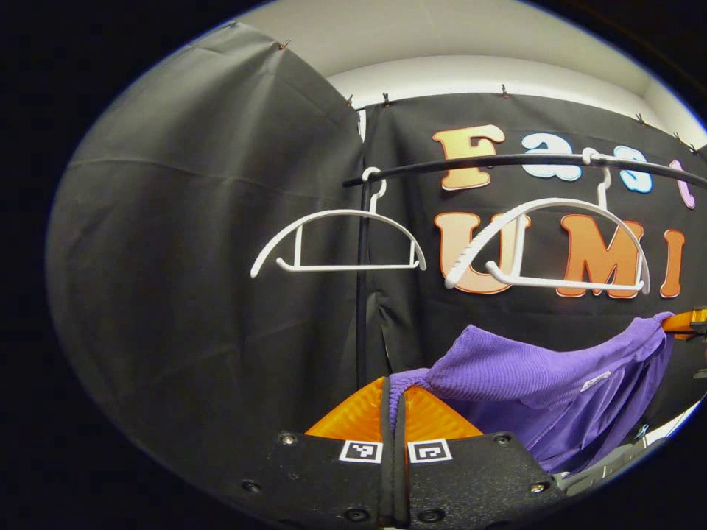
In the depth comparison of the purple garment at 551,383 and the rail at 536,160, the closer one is the purple garment.
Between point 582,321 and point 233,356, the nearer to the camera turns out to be point 233,356.
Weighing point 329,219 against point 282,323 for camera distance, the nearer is point 282,323.
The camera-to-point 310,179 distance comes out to 24.8 inches.
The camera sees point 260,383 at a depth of 16.9 inches.
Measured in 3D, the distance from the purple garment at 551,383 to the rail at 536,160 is 11.1 inches.
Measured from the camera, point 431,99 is 29.2 inches away.
